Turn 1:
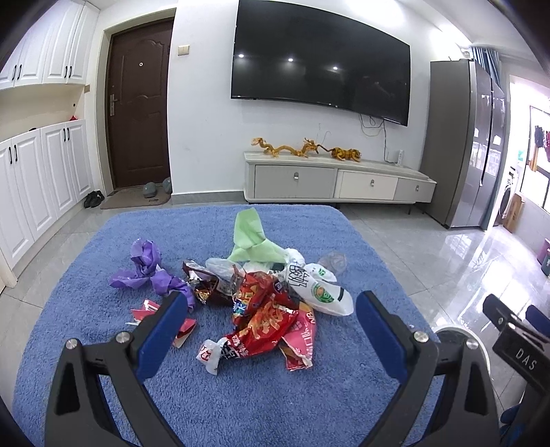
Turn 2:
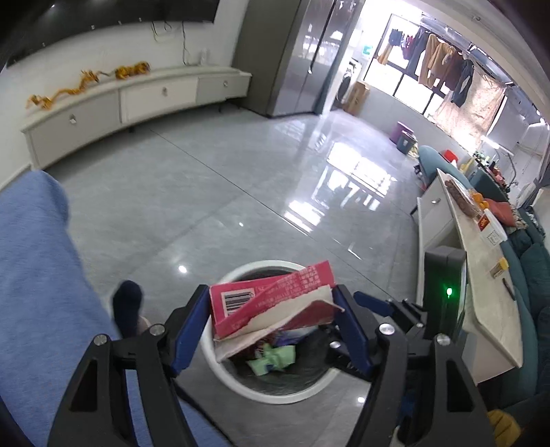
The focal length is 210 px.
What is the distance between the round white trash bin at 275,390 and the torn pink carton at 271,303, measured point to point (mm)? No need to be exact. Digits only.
257
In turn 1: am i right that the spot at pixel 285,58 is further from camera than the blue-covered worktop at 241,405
yes
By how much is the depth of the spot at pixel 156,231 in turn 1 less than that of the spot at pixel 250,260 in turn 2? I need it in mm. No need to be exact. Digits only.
366
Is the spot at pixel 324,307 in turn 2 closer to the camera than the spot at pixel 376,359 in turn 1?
yes
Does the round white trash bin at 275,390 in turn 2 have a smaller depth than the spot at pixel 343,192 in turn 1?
yes
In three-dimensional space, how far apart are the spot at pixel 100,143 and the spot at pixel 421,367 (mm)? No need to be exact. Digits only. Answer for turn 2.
1659
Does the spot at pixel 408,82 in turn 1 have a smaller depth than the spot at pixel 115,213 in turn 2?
no
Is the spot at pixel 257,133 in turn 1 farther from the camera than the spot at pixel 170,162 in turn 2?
yes
